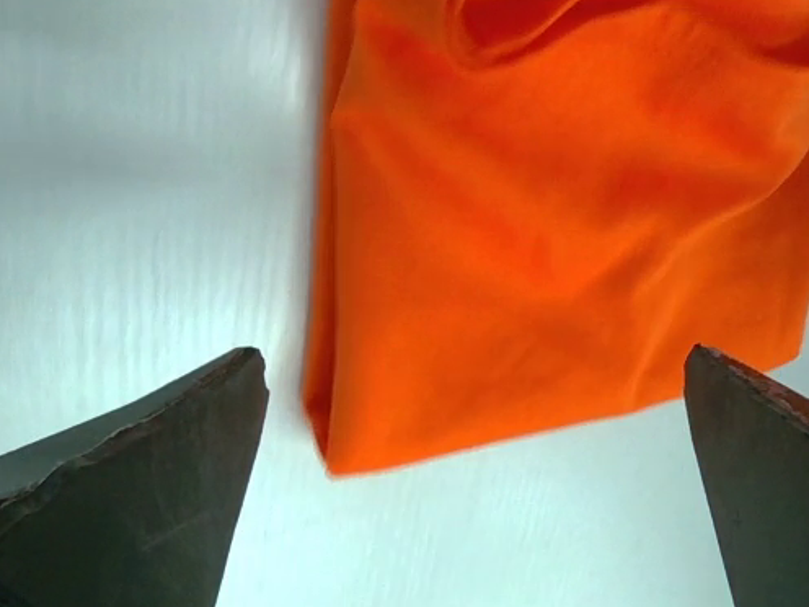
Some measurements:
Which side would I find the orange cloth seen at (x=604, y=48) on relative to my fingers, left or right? Right.
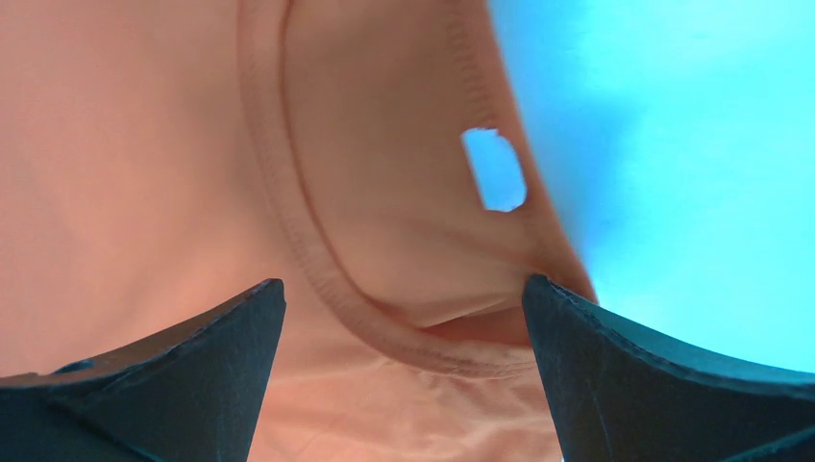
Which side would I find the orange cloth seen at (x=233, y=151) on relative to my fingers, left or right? Left.
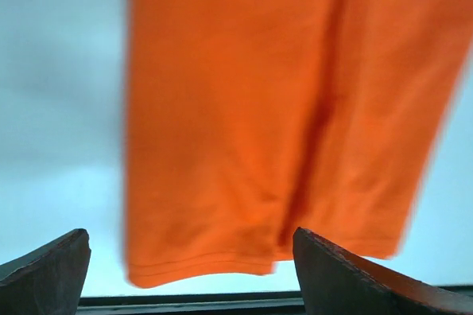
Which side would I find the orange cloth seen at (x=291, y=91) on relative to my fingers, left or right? Right.
